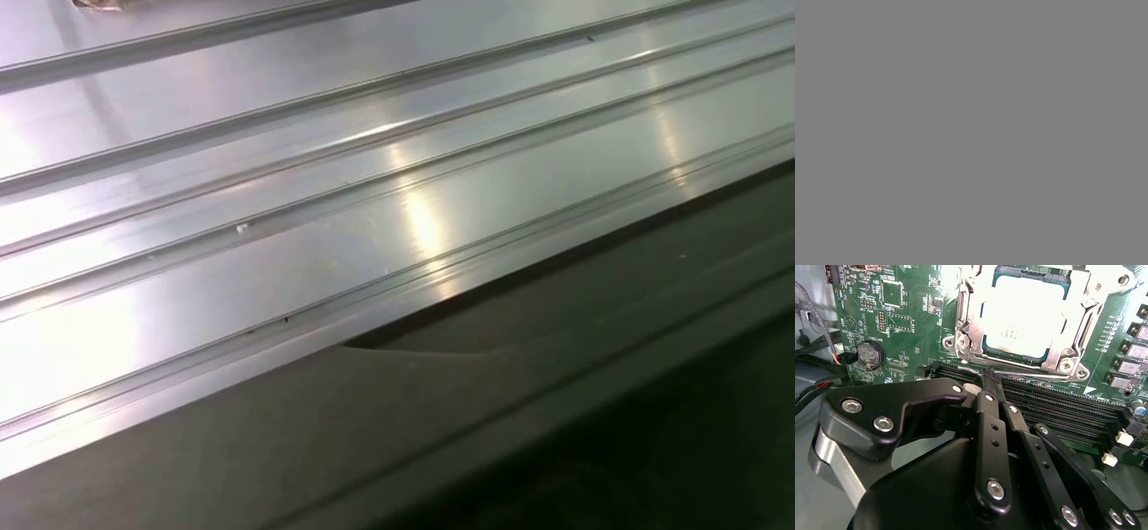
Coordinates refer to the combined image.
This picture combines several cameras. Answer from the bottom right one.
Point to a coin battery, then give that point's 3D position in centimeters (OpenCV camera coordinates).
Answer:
[869, 354], at (-8.3, -3.4, 17.7)

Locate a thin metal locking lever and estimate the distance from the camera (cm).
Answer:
[1049, 377], 14.8 cm

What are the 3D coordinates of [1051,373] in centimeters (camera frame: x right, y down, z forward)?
(5.5, -1.5, 14.7)

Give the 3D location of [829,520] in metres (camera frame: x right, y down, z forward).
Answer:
(-0.072, 0.063, 0.109)

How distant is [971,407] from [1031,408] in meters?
0.068

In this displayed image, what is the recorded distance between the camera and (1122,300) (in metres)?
0.119

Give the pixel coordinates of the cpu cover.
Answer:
(966, 326)

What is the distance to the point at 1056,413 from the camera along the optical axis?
16.2 centimetres

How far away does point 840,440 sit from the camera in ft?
0.225

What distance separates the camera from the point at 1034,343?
136mm

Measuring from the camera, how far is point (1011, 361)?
147 mm

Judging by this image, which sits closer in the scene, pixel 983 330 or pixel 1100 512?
pixel 1100 512

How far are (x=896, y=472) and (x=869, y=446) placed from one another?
0.039 feet

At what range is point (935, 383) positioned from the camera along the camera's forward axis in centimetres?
10.7

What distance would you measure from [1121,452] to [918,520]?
0.144 metres

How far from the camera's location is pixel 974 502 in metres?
0.061

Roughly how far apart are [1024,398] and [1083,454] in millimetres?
68

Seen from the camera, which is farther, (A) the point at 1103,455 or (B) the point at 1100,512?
(A) the point at 1103,455

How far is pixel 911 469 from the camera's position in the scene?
66mm

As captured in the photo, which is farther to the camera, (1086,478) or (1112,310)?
(1112,310)
